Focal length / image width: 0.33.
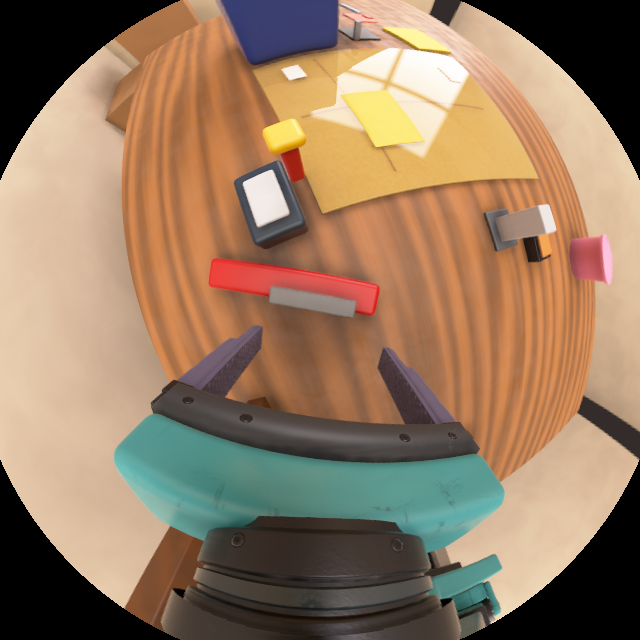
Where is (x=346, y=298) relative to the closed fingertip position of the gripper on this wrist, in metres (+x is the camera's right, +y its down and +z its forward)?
(0.026, -0.051, 0.014)

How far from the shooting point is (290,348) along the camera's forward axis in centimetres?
25.8

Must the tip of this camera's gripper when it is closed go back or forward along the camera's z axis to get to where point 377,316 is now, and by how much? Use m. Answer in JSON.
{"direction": "forward", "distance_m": 0.041}

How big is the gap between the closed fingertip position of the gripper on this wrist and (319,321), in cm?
5.2

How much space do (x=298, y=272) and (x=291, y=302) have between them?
0.03m

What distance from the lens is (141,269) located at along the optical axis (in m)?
0.25

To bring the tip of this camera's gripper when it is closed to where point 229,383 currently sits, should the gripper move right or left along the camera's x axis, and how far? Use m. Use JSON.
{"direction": "left", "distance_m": 0.062}

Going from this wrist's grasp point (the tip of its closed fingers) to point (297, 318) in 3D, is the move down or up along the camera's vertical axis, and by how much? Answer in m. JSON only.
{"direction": "up", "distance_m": 0.030}

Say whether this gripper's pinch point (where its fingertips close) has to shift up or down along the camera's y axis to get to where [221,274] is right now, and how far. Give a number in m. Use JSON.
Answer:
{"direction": "up", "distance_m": 0.081}

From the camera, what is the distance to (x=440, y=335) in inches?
9.76

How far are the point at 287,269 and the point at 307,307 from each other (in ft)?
0.16

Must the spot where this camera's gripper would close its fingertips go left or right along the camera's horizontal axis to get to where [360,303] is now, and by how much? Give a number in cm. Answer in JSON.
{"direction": "right", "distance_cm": 4.1}

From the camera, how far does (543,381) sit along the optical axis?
0.26 metres

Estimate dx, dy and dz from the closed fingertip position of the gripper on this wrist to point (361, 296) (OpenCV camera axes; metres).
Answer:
(0.042, -0.053, 0.013)

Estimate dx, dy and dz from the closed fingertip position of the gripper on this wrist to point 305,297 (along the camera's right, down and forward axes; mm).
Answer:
(-16, -51, 4)

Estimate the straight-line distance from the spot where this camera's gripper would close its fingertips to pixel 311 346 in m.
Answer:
0.05

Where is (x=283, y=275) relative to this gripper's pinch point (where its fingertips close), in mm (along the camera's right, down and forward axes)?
(-41, -75, 12)

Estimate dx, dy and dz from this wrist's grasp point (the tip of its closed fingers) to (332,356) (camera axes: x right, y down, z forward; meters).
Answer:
(0.014, 0.017, 0.052)

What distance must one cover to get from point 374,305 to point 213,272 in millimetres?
188

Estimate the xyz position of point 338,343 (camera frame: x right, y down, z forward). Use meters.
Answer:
(0.023, 0.029, 0.255)
